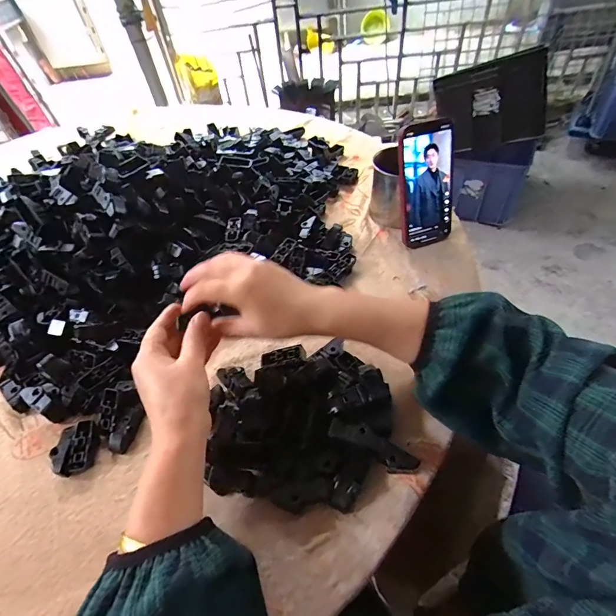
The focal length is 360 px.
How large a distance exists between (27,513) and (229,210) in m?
0.420

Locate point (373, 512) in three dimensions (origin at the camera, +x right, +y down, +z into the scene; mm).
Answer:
(55, 172, 303)

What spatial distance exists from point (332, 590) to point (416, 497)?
9.9 cm

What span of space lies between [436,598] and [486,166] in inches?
71.83

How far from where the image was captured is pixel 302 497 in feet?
0.997

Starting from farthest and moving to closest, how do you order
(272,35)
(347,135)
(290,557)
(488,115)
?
(272,35), (488,115), (347,135), (290,557)

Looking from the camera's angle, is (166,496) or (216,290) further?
(216,290)

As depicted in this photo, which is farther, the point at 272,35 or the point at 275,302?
the point at 272,35

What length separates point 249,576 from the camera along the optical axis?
26.2 cm

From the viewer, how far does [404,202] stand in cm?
50.0

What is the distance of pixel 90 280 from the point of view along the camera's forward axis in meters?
0.420

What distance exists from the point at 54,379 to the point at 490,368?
44.3cm

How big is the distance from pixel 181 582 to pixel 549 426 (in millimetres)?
282

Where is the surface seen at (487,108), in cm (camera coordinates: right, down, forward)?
(78.0, -87.0, 155.8)

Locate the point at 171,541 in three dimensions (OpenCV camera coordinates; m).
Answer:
(-0.090, 0.154, 0.236)

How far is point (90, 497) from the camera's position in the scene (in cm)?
33.3

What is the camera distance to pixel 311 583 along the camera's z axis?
27.6 centimetres

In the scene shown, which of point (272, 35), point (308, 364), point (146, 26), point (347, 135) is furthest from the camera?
point (272, 35)

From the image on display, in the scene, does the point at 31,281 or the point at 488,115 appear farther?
the point at 488,115

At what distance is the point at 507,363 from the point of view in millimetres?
307

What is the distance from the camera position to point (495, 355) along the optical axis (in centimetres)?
30.8

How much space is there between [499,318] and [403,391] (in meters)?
0.117

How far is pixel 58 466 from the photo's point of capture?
339mm
